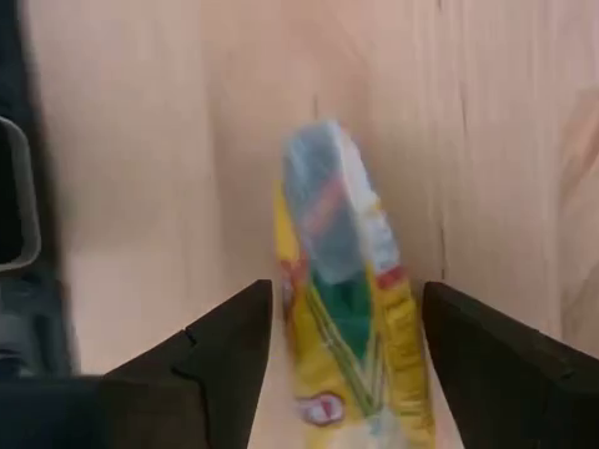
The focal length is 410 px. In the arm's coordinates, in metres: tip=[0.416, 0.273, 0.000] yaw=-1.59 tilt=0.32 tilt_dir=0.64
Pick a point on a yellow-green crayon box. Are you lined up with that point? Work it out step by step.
Yellow-green crayon box: at (346, 317)
Where the gripper would land: (357, 295)
Gap right in the image ≈ -0.001 m
Gap up in the image ≈ -0.001 m
Image right, in the arm's axes = (cos(yaw), sin(yaw)) = (cos(-1.59), sin(-1.59)) = (-0.019, -1.000)
Image up, in the arm's axes = (-sin(yaw), cos(yaw)) = (1.000, -0.019)
Move = gap right * image right + gap up * image up = -0.001 * (-0.019, -1.000) + (-0.001) * (1.000, -0.019) = (-0.001, 0.001) m
Goal = tip + move = (0.416, 0.273) + (-0.001, 0.001) = (0.415, 0.274) m
Distance to move = sqrt((-0.001)^2 + 0.001^2) = 0.001 m
Lined up (within 0.02 m)? 0.001 < 0.02, so yes
